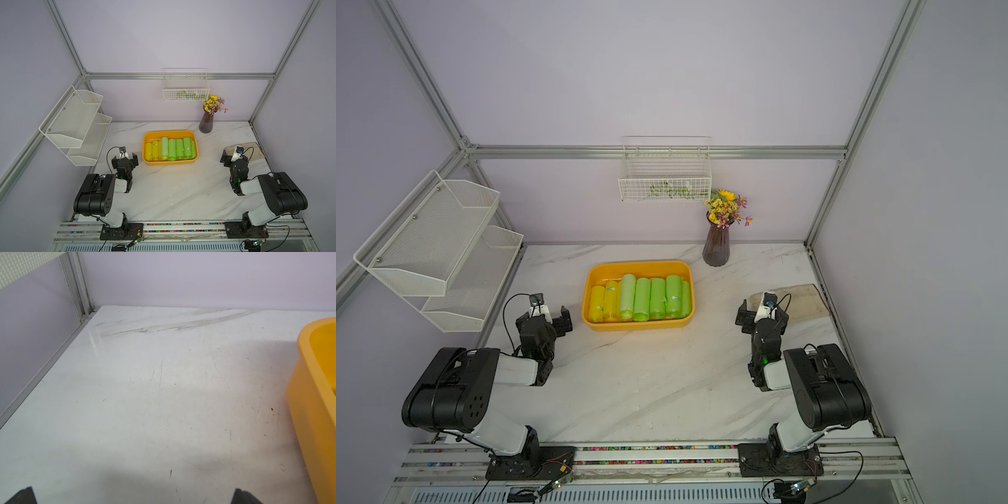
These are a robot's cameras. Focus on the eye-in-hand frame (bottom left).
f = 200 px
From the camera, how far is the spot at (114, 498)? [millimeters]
155
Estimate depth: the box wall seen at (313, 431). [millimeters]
155
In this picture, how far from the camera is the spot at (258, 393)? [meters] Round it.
0.23
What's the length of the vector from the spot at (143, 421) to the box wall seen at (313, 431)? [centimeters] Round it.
14
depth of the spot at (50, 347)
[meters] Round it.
0.33
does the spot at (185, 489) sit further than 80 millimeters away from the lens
yes
